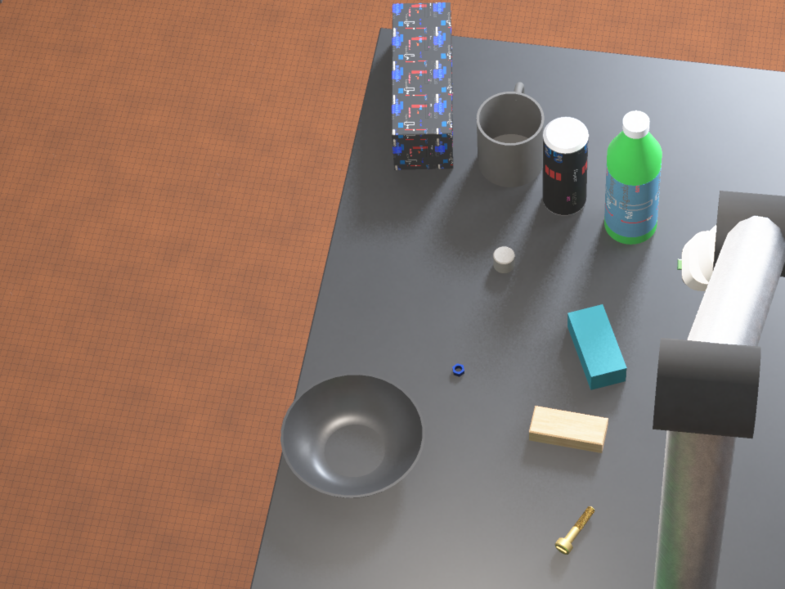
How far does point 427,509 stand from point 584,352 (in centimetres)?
26.2

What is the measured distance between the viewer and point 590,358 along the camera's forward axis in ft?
9.65

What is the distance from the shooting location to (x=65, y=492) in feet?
12.85

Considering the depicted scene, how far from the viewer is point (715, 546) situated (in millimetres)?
2336

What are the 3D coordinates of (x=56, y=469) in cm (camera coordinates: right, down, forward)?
(-51.9, 27.0, 394.2)

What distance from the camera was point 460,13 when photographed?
4.41 m

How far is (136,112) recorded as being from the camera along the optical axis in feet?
14.18

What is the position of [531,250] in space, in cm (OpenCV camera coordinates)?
(16.7, -5.3, 306.6)

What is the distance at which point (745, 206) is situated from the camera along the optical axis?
2.40 metres

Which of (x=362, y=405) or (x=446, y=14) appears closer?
(x=362, y=405)

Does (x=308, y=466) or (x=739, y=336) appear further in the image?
(x=308, y=466)

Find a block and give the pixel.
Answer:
(596,347)

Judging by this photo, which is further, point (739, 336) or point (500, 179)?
point (500, 179)

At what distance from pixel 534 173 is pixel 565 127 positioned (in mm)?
130

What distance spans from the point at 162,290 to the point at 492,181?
1.12 m

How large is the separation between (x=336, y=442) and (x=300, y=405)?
0.196 ft

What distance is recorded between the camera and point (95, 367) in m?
4.04

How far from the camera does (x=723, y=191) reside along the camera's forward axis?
2422 millimetres

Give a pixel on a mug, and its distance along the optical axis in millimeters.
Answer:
(510, 138), 3155 millimeters
